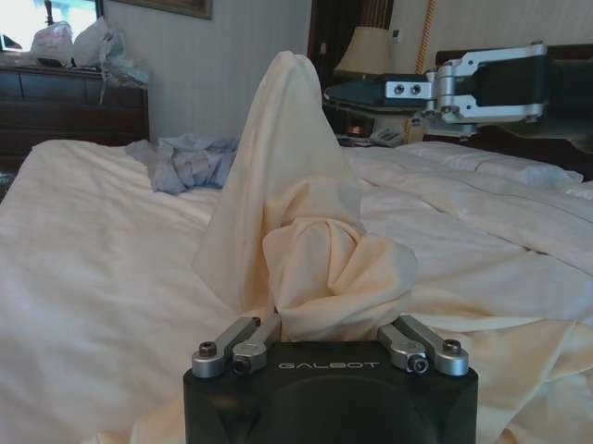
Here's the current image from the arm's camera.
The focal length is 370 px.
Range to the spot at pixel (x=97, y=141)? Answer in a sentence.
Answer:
I'd say 261 centimeters.
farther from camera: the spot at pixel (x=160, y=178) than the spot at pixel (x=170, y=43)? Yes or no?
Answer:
no
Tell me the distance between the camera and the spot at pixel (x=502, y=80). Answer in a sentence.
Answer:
Its depth is about 21 centimeters.
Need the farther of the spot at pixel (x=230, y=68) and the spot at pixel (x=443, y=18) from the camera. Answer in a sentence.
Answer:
My answer is the spot at pixel (x=230, y=68).
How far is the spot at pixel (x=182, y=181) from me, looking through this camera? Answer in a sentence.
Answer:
Its depth is about 95 centimeters.
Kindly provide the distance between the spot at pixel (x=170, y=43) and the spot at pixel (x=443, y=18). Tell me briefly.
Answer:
Best guess: 213 centimeters.
